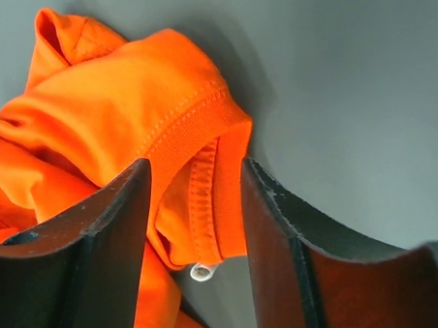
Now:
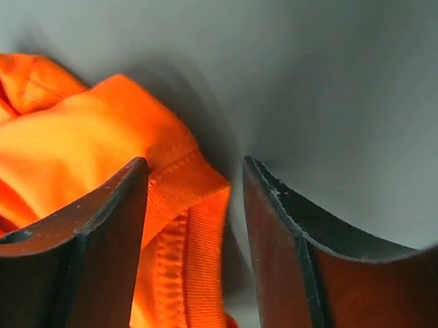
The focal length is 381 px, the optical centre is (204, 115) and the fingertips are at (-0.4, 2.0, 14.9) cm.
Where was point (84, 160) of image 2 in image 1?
[131, 99]
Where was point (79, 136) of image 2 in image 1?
[127, 81]
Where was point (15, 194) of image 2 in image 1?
[68, 130]
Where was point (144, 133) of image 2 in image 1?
[184, 75]
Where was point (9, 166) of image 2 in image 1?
[62, 107]
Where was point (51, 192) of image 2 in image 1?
[102, 126]
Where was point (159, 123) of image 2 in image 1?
[197, 67]
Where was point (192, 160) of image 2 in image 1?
[222, 97]
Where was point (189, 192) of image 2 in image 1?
[218, 123]
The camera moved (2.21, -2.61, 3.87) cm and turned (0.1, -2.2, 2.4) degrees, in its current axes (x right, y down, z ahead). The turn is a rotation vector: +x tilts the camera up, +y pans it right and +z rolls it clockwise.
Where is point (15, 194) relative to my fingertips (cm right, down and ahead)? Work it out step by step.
Match in image 1: (68, 130)
Lens distortion: small
Without the rotation = (68, 130) rotated by (-0.1, 2.2, -2.4) degrees = (85, 136)
Parallax in x = 85 - 15 = 70 px
Pixels from centre = 85 - 204 = -119 px
Depth = (focal length * move right - pixels from centre * move ahead) / parallax = (381 * 2.21 - (-119) * 3.87) / 70 = (842.01 - (-460.53)) / 70 = 1302.54 / 70 = 18.6 cm
Right of the camera = (x - centre x) * depth / focal length = (15 - 204) * 18.6 / 381 = -9.2 cm
Down from the camera = (y - centre y) * depth / focal length = (194 - 115) * 18.6 / 381 = 3.9 cm
From the fingertips = (right, down, depth) - fingertips = (-9.2, 3.9, 18.6) - (-0.4, 2.0, 14.9) = (-8.8, 1.9, 3.7) cm
Between the fingers? no
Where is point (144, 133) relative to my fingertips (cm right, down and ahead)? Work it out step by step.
Match in image 1: (184, 75)
Lens distortion: small
Without the rotation = (184, 75) rotated by (-0.1, 2.2, -2.4) degrees = (197, 76)
Parallax in y = 76 - 133 = -57 px
Pixels from centre = 76 - 115 = -39 px
Depth = (focal length * move down - pixels from centre * move ahead) / parallax = (381 * (-2.61) - (-39) * 3.87) / (-57) = (-994.41 - (-150.93)) / (-57) = -843.48 / (-57) = 14.8 cm
Right of the camera = (x - centre x) * depth / focal length = (144 - 204) * 14.8 / 381 = -2.3 cm
Down from the camera = (y - centre y) * depth / focal length = (133 - 115) * 14.8 / 381 = 0.7 cm
From the fingertips = (right, down, depth) - fingertips = (-2.3, 0.7, 14.8) - (-0.4, 2.0, 14.9) = (-1.9, -1.3, -0.1) cm
Between the fingers? maybe
